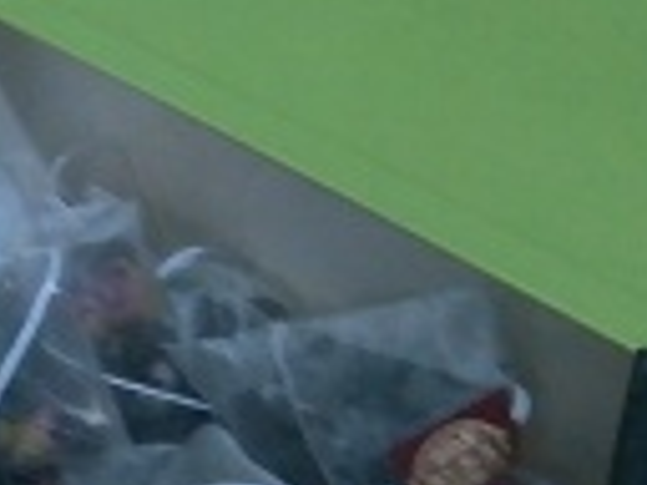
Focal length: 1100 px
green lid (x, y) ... (462, 2)
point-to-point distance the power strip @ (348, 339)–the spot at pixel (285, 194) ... No power strip in view.
